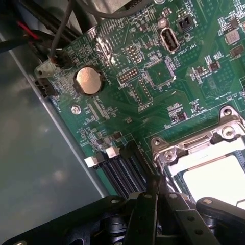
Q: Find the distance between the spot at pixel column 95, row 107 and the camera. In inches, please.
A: 6.3 in
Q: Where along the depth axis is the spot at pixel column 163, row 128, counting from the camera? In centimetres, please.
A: 15.1 cm
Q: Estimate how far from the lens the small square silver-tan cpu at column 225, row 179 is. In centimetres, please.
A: 14.2 cm
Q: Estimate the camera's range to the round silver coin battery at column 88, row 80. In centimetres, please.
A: 15.0 cm
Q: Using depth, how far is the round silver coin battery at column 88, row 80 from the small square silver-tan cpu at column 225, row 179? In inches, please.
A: 4.9 in
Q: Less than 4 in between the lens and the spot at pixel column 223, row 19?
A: no
